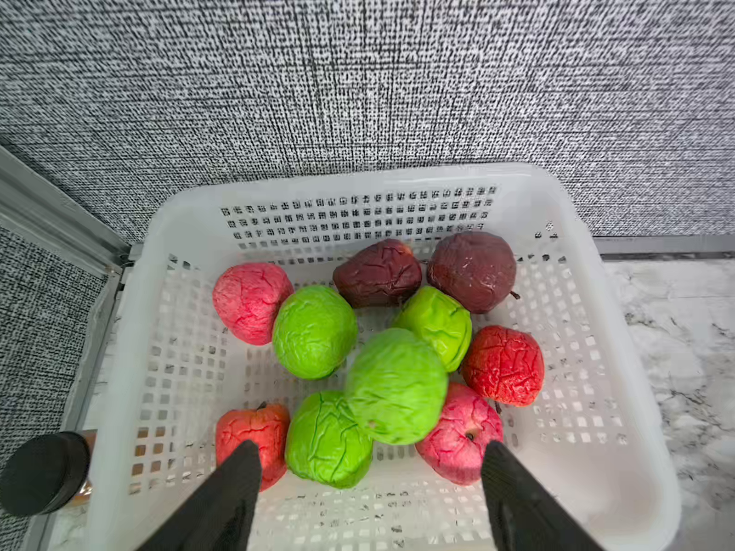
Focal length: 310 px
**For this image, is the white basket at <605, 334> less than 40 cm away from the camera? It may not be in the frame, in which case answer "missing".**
yes

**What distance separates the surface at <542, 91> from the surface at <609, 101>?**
approximately 5.6 cm

